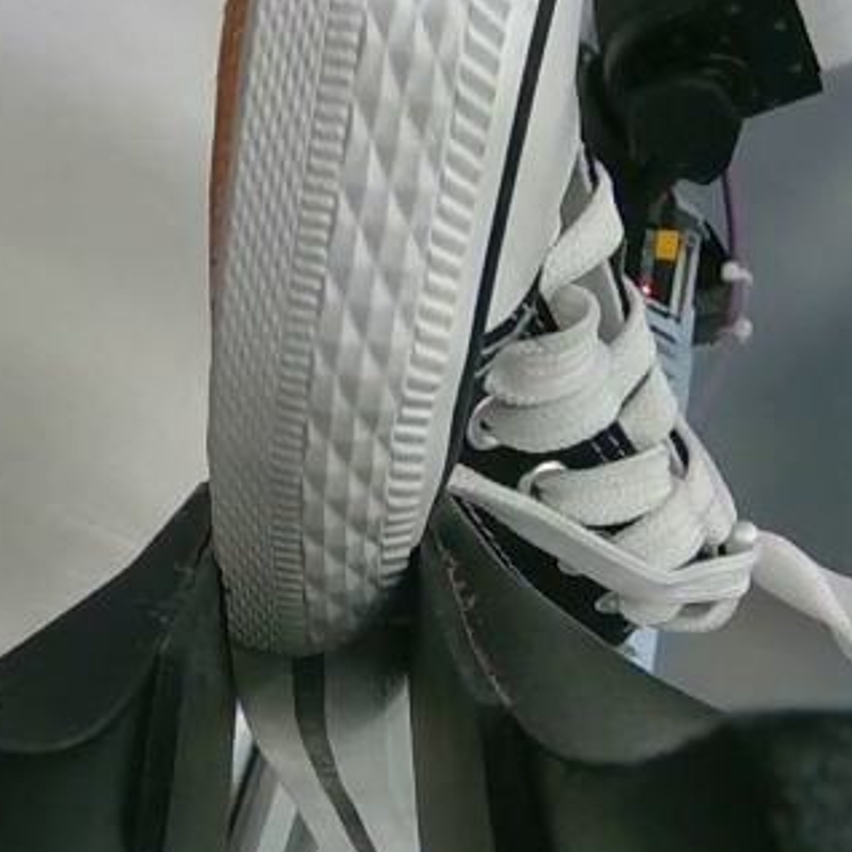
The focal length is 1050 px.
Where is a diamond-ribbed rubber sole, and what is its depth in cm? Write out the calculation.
Pixel: (389, 25)
Edge pixels: (231, 160), (498, 205)
Span in pixels = sqrt((498 - 231)^2 + (205 - 160)^2) = 271 px
Real span ≈ 2.3 cm
Depth = focal length * real span / span in pixels = 1050 * 2.3 / 271 = 8.9 cm
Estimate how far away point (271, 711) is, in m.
0.116
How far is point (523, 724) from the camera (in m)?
0.067
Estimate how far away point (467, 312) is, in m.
0.093
